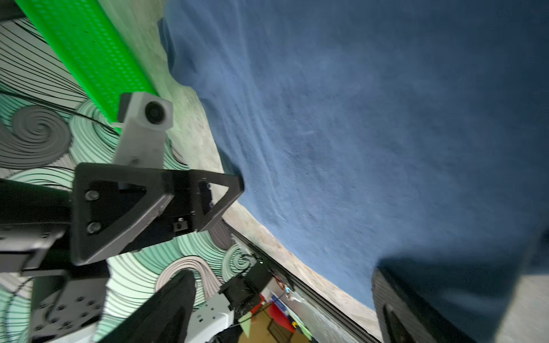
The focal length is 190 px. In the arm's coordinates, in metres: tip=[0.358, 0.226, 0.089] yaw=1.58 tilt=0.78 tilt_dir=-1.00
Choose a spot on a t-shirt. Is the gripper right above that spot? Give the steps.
T-shirt: pixel (371, 133)
Going straight down, the gripper lands at: (321, 221)
Error right in the image ~ 0.006 m
Error up in the image ~ 0.063 m
Image right, in the arm's axes = (cos(yaw), sin(yaw)) = (cos(1.58), sin(1.58)) = (-0.009, 1.000)
Image up, in the arm's axes = (-sin(yaw), cos(yaw)) = (-1.000, -0.009)
Move = error right * image right + error up * image up = 0.006 * (-0.009, 1.000) + 0.063 * (-1.000, -0.009) = (-0.063, 0.005) m
New position = tip + move = (0.358, 0.226) + (-0.063, 0.005) = (0.295, 0.231) m
Length of the move = sqrt((-0.063)**2 + 0.005**2) = 0.063 m
Lined up (within 0.02 m)? 0.063 >= 0.02, so no
